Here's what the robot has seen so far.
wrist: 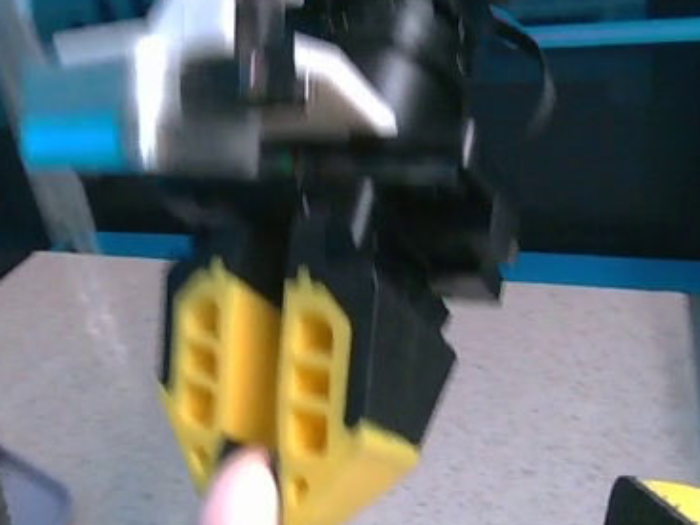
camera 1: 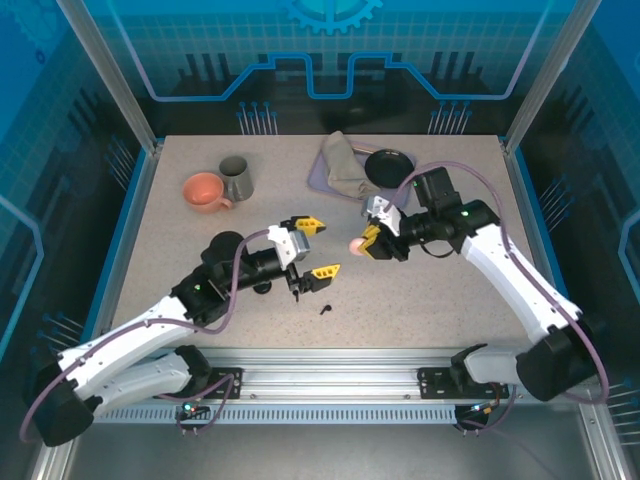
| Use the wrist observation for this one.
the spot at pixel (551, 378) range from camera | 57.8 cm |
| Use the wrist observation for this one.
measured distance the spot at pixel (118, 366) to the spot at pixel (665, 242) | 51.4 cm |
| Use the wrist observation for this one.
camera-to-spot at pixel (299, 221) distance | 18.4 cm |
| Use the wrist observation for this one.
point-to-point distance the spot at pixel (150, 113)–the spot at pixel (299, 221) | 5.7 cm |
